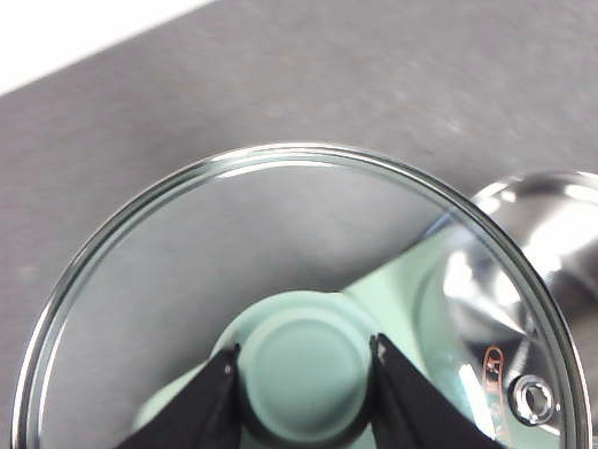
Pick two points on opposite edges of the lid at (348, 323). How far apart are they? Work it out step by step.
Physical span ≈ 15.0 cm
Opposite edges: (38, 323), (562, 323)
Apparent span = 562 - 38 = 524 px
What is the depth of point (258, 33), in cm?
56.5
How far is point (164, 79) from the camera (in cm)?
53.9
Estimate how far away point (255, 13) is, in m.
0.578
